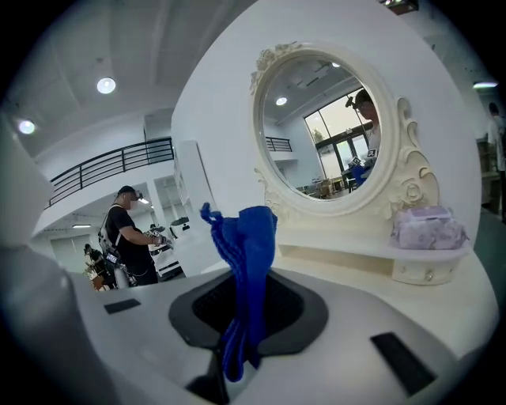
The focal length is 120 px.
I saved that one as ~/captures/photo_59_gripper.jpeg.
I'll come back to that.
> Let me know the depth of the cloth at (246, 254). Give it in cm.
9 centimetres
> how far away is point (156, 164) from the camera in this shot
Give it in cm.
258 centimetres
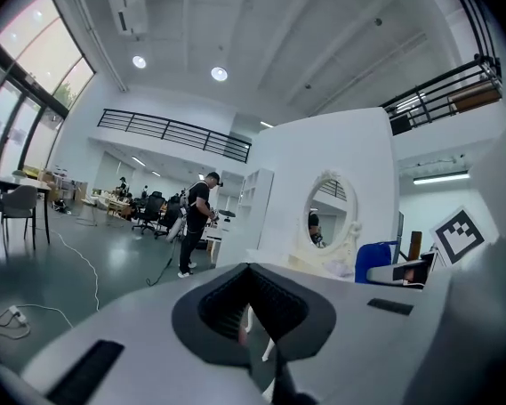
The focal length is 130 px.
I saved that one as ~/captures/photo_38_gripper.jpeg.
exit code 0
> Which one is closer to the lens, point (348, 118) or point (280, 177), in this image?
point (348, 118)
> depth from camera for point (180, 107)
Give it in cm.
361 centimetres
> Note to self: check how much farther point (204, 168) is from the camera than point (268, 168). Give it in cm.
159 centimetres
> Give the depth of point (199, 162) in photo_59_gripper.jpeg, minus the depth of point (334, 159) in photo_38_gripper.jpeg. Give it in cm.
19 centimetres
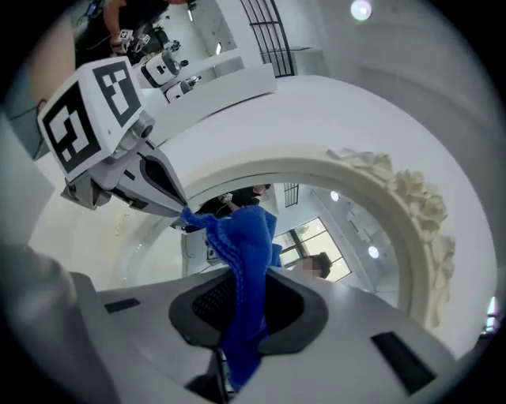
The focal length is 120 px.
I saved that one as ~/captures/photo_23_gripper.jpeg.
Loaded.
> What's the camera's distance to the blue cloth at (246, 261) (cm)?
8 centimetres
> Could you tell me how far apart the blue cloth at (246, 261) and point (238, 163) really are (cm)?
18 centimetres
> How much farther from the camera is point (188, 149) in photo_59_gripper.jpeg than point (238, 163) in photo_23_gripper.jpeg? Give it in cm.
94 centimetres
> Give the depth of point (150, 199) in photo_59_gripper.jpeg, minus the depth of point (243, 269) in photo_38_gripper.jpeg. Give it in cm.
237 centimetres
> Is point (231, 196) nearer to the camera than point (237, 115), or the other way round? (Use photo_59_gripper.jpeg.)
point (237, 115)
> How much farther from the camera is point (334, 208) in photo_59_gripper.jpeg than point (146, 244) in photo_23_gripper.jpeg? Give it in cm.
10 centimetres
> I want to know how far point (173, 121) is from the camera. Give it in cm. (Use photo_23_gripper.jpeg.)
72 centimetres
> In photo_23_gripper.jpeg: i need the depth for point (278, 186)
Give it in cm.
541 centimetres
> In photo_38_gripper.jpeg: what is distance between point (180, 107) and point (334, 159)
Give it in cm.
501 centimetres
